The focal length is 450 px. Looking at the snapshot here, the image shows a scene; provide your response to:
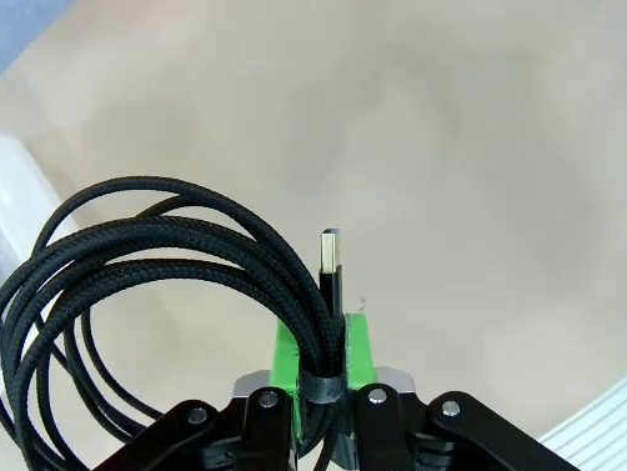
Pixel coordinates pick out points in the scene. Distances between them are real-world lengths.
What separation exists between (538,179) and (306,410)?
0.298m

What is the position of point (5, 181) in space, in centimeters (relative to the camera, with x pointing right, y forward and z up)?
(-24.3, 29.7, 4.1)

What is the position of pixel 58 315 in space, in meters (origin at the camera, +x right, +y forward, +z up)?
(-0.077, 0.120, -0.024)

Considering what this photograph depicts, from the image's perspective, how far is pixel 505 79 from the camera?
0.336m

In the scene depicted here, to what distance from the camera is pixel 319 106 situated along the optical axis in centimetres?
35.1

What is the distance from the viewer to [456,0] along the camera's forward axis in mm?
329

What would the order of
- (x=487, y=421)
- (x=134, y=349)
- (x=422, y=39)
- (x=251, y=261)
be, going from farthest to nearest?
(x=134, y=349), (x=422, y=39), (x=251, y=261), (x=487, y=421)

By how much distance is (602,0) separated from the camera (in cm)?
31.6

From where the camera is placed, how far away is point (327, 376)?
0.138 m

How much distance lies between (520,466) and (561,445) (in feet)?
1.976

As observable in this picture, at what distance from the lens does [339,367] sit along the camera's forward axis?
13.8 cm

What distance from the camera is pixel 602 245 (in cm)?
34.8

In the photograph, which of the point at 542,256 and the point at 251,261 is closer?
the point at 251,261

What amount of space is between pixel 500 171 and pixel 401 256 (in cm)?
10.8

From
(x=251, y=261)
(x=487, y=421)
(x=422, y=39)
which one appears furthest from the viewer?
(x=422, y=39)

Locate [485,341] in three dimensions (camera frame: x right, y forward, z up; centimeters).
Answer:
(14.9, 36.8, -9.3)

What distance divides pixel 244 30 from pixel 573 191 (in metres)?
0.311

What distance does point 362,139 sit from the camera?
0.352 meters

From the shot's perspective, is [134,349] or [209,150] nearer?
[209,150]

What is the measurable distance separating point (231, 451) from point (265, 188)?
28.1cm

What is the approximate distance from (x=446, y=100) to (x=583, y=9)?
0.547 feet

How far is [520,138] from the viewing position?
13.46 inches
